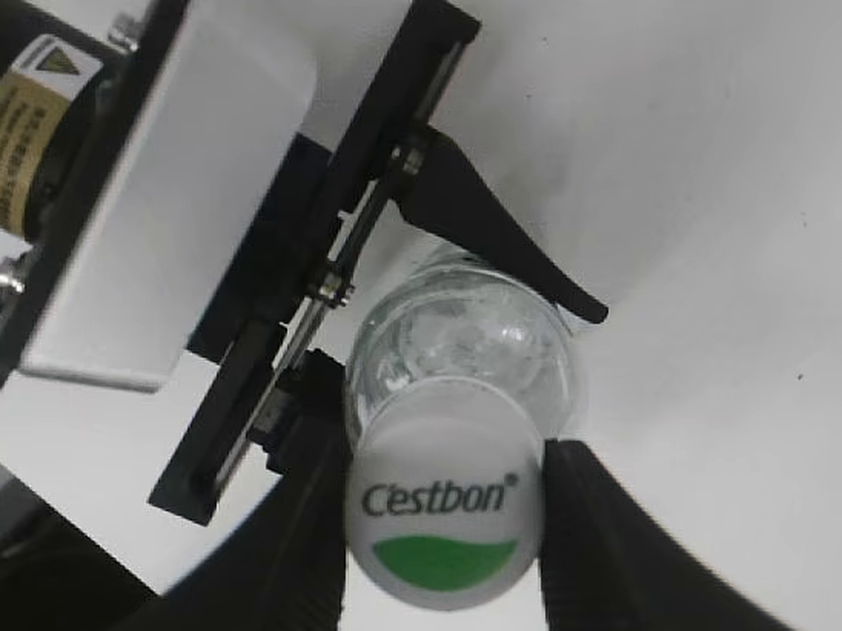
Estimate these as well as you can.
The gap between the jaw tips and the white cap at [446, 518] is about 1.3 cm.
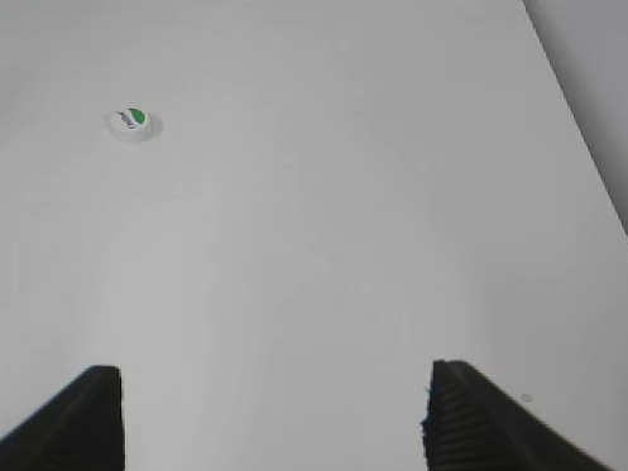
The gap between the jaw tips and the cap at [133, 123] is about 40.9 cm.
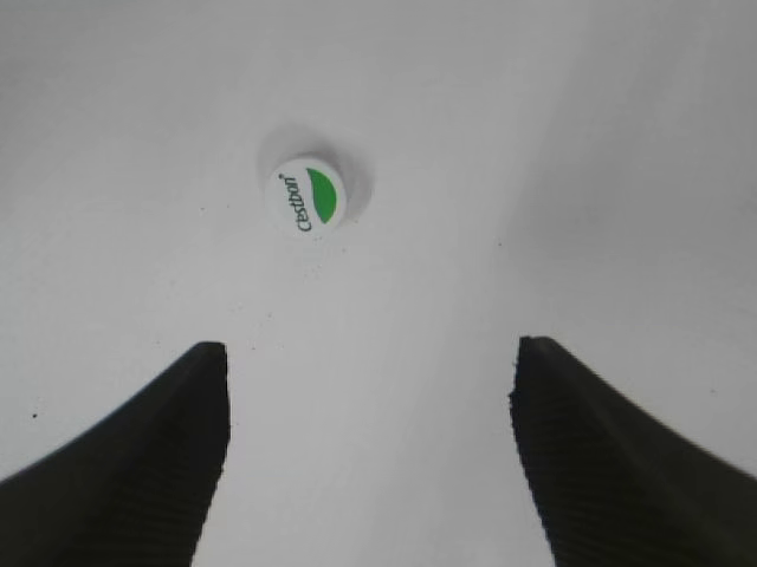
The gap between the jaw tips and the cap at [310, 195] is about 10.1 cm.
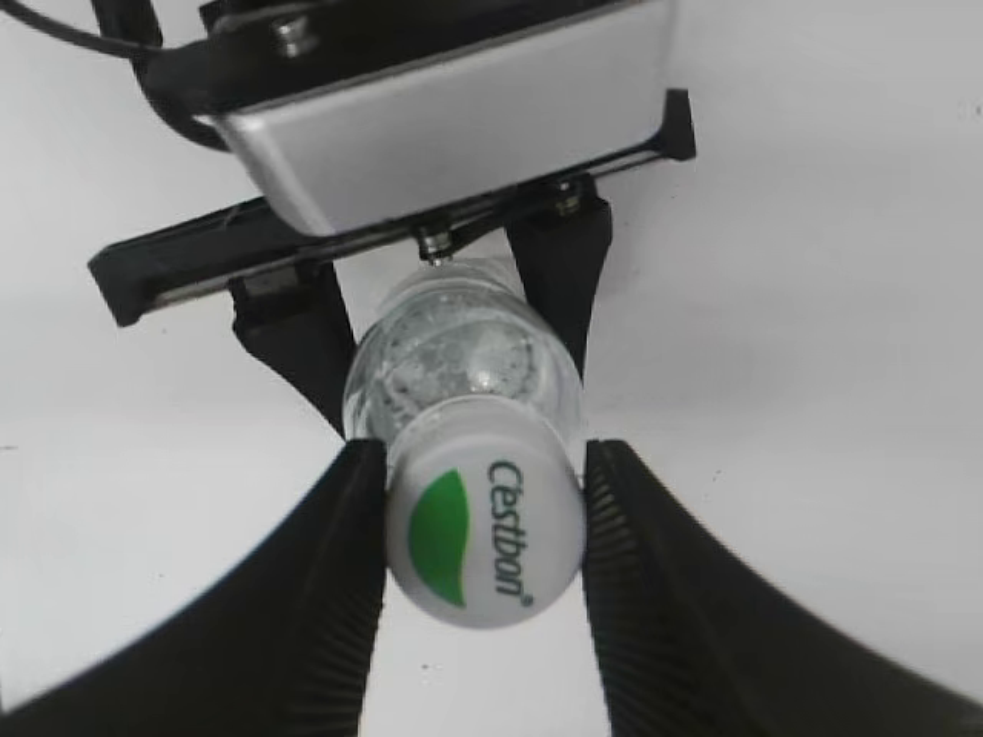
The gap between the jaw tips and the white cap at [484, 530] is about 1.2 cm.
